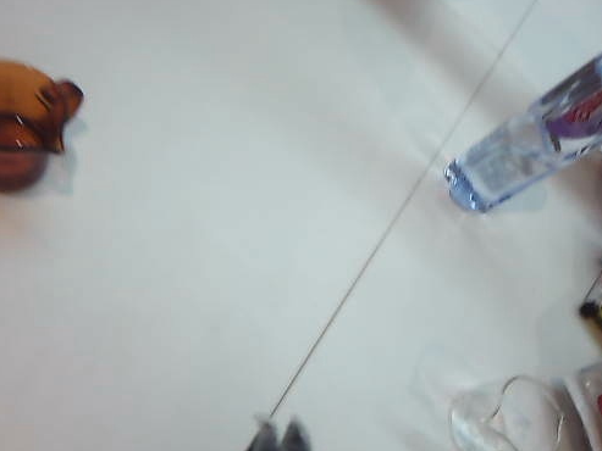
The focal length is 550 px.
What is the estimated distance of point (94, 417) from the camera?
0.322 meters

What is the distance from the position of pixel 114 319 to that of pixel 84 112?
0.150 meters

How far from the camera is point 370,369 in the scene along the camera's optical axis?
0.411m

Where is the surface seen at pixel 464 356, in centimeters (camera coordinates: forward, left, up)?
(45.5, -13.6, -10.9)

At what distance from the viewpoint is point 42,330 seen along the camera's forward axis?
328 millimetres

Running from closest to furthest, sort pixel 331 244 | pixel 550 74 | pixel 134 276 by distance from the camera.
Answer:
pixel 134 276 → pixel 331 244 → pixel 550 74

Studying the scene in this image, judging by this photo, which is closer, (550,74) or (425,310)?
(425,310)

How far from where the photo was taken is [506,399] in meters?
0.453

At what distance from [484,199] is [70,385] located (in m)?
0.375

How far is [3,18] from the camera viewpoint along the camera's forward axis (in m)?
0.401

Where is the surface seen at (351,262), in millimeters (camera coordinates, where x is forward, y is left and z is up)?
(444, -40, -30)

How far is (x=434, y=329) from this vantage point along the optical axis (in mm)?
453

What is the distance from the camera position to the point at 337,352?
40.5cm

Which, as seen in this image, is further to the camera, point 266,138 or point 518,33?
point 518,33

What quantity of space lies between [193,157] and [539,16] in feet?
1.930

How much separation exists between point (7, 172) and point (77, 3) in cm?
17.2

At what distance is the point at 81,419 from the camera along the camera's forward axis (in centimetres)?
31.8

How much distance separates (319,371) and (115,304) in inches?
5.68

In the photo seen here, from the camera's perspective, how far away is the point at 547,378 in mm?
487

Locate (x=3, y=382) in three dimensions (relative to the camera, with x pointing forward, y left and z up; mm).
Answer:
(310, 159, -84)

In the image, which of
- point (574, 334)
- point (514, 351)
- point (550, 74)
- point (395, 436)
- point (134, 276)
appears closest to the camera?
point (134, 276)

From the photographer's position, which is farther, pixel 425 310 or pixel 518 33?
pixel 518 33

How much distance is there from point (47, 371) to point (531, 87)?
0.613 meters
